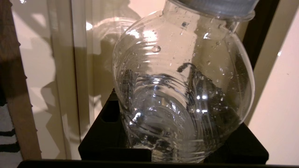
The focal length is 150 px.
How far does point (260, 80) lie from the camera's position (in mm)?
150

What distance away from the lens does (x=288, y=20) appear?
0.404 feet
